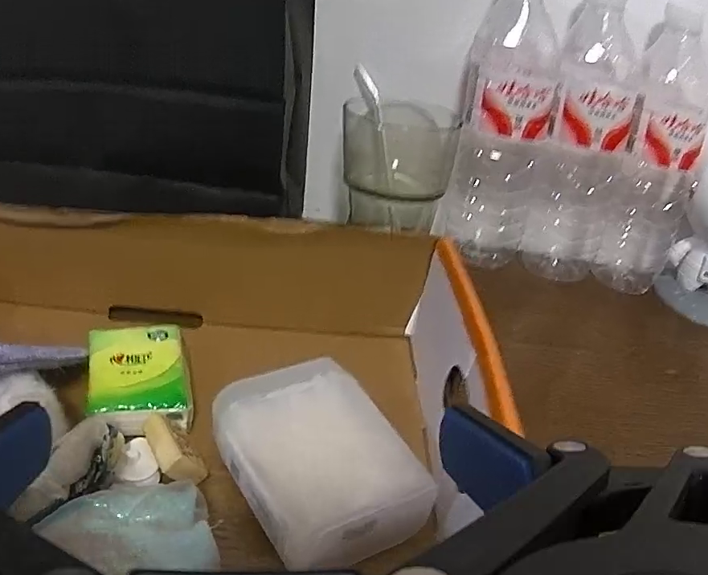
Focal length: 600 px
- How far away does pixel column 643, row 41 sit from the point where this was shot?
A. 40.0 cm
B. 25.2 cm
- A
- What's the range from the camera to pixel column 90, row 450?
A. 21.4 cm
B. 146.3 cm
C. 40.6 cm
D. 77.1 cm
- A
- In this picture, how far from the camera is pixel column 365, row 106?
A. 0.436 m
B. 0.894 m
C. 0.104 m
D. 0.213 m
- A
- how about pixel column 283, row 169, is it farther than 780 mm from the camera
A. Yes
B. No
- B
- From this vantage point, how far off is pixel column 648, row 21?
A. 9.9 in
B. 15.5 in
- B
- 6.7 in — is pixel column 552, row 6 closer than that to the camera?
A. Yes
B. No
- B
